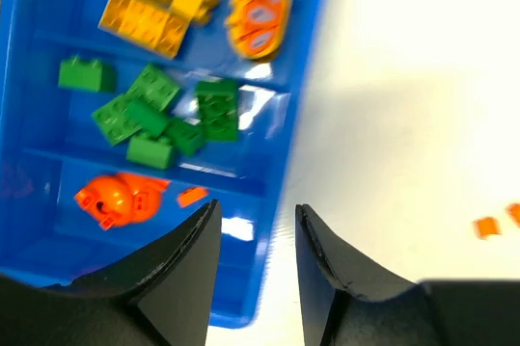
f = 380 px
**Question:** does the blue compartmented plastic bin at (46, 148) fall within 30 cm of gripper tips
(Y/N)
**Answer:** Y

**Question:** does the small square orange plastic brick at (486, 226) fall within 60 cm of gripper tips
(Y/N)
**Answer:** Y

